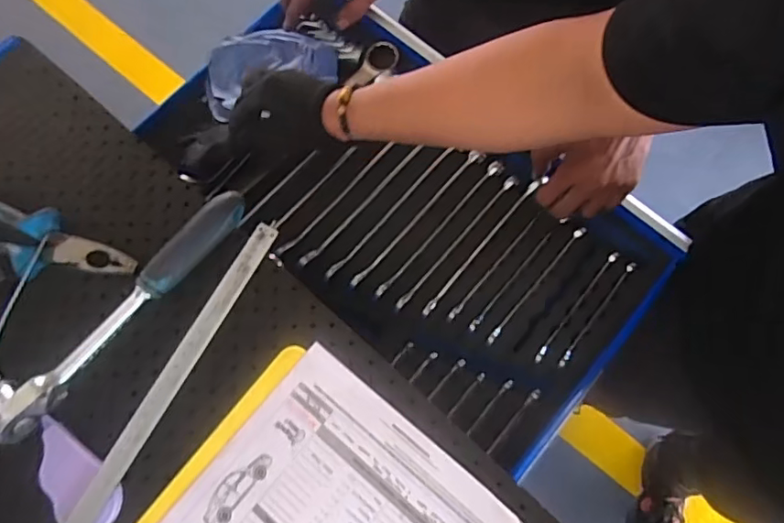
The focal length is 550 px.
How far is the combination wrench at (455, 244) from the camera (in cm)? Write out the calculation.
Edge pixels: (516, 180), (398, 310)
True size parallel to the image plane ≈ 20.0 cm
Apparent size = √((516 - 398)² + (310 - 180)²) = 176 px
Distance from the camera = focal length · true size / apparent size = 550 · 20.0 / 176 = 62.5 cm
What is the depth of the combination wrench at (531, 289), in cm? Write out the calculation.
Edge pixels: (582, 228), (486, 344)
True size parallel to the image plane ≈ 17.0 cm
Apparent size = √((582 - 486)² + (344 - 228)²) = 151 px
Distance from the camera = focal length · true size / apparent size = 550 · 17.0 / 151 = 61.9 cm
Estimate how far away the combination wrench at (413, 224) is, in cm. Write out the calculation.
Edge pixels: (476, 155), (350, 287)
True size parallel to the image plane ≈ 20.8 cm
Apparent size = √((476 - 350)² + (287 - 155)²) = 182 px
Distance from the camera = focal length · true size / apparent size = 550 · 20.8 / 182 = 62.9 cm
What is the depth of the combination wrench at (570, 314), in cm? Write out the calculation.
Edge pixels: (615, 252), (534, 361)
True size parallel to the image plane ≈ 15.1 cm
Apparent size = √((615 - 534)² + (361 - 252)²) = 136 px
Distance from the camera = focal length · true size / apparent size = 550 · 15.1 / 136 = 61.1 cm
